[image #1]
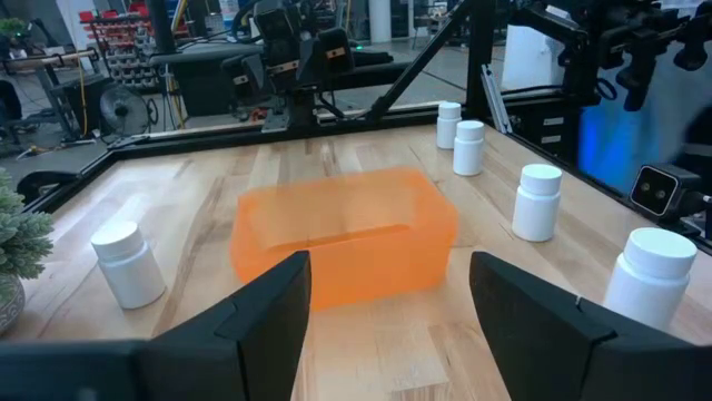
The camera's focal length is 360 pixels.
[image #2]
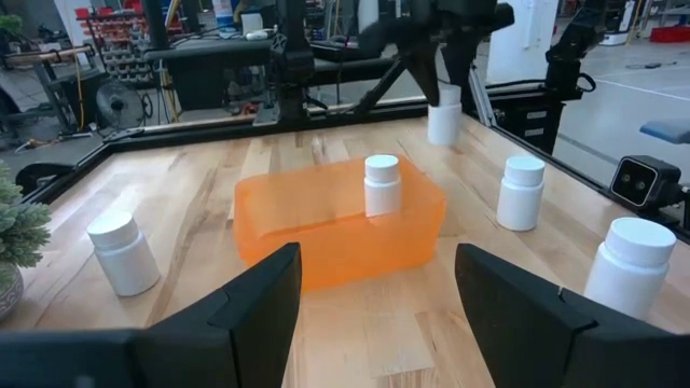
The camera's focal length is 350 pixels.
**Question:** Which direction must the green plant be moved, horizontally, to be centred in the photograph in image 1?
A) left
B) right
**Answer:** B

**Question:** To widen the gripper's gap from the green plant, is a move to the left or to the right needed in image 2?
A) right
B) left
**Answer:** A

